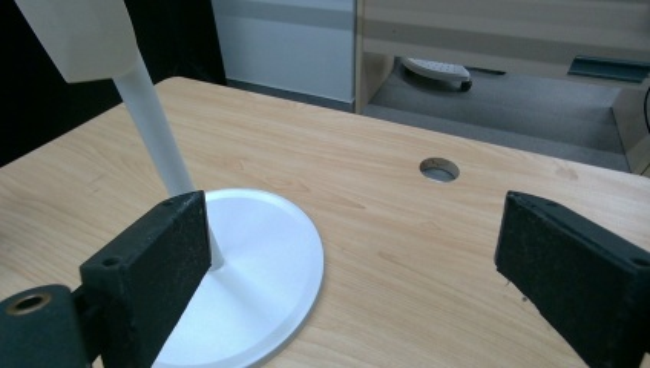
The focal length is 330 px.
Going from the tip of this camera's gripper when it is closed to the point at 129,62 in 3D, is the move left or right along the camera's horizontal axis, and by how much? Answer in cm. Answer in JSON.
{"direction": "left", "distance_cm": 11.4}

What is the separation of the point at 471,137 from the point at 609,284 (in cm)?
157.3

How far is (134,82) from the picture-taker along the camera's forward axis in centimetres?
19.0

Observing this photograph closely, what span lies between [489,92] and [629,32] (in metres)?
0.759

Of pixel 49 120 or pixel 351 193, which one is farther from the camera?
pixel 49 120

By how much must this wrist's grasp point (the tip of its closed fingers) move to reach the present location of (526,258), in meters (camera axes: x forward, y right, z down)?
(-0.028, 0.043, 0.012)

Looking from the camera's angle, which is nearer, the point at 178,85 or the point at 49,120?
the point at 178,85

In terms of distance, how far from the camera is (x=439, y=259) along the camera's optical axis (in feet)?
1.070

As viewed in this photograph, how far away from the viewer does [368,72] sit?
160.7 centimetres

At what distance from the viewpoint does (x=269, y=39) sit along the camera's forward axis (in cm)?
157.8

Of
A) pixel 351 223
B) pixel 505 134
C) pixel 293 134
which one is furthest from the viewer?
pixel 505 134

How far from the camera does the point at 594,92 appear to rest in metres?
1.763

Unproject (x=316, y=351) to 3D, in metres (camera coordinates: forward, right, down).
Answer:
(0.266, -0.006, 0.135)

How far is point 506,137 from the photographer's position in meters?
1.492

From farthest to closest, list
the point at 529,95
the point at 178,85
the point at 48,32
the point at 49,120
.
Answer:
the point at 529,95 > the point at 49,120 > the point at 178,85 > the point at 48,32

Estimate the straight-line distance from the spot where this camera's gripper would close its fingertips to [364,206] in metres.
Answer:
0.274

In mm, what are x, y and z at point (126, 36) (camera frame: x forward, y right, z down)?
(171, -103, -77)

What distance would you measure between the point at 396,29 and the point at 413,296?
128.4cm

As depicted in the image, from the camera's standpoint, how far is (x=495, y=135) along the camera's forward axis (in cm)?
150.2

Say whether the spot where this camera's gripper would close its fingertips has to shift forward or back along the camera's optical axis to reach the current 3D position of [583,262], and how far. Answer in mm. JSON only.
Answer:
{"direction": "back", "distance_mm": 44}

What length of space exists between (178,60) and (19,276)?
4.373 feet

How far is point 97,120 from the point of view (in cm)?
54.5

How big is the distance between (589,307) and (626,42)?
1425 mm

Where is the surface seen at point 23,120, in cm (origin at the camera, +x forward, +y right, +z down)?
(119.8, -108.9, -22.9)

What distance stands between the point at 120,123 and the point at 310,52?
114.4 centimetres

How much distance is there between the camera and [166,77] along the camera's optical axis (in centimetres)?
156.3

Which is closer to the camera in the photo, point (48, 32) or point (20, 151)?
point (48, 32)
